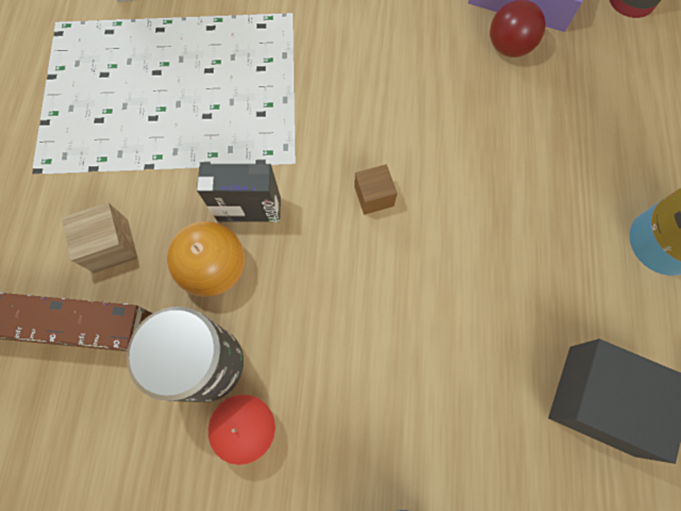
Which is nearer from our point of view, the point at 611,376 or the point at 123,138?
the point at 611,376

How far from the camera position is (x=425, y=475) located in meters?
0.464

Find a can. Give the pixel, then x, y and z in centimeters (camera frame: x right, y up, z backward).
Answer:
(183, 357), at (-12.3, -8.0, -38.9)

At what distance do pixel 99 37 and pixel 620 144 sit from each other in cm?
63.7

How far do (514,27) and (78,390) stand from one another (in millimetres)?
598

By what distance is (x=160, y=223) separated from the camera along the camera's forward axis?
540 millimetres

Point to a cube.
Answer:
(99,237)

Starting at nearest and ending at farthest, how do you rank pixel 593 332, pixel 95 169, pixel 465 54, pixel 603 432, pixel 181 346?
pixel 181 346 → pixel 603 432 → pixel 593 332 → pixel 95 169 → pixel 465 54

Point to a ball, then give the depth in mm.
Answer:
(517,28), 549 mm

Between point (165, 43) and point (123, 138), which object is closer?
point (123, 138)

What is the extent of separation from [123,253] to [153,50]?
269mm

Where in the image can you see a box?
(239,192)

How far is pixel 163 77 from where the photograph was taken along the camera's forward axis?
0.595 metres

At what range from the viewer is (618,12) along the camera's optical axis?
620 mm

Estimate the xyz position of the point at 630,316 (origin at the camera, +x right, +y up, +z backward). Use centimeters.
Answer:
(29.7, -6.3, -50.7)

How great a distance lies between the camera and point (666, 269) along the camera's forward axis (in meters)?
0.508

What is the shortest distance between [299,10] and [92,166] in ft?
1.040

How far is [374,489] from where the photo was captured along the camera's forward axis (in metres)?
0.461

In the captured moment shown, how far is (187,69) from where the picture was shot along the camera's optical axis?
1.962 feet

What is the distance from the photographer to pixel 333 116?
1.897 ft

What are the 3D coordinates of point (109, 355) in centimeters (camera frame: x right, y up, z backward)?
(-23.3, -10.0, -49.8)
